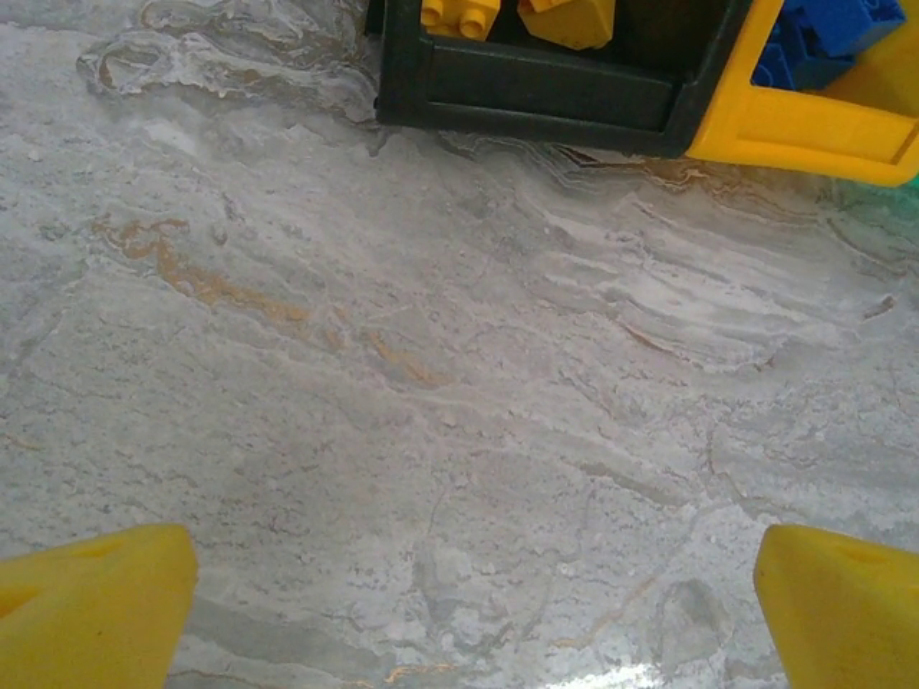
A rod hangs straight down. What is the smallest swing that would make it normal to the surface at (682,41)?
89°
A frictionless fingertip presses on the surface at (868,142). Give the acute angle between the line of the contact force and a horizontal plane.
48°
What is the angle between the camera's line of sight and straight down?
21°
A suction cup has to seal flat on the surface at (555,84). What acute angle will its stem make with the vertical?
49°
